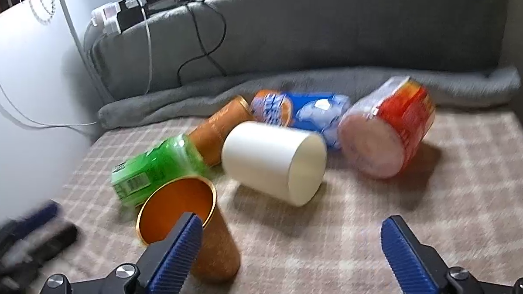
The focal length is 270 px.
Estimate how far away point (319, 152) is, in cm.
27.4
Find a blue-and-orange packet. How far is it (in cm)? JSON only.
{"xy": [305, 111], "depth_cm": 30.9}
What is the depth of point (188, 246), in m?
0.098
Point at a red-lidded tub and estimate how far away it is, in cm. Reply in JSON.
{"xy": [388, 132], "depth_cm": 23.5}
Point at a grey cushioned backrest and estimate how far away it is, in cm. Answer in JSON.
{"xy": [331, 28], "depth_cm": 37.5}
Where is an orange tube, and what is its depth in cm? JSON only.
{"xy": [218, 128], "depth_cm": 32.8}
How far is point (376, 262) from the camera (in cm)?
20.7
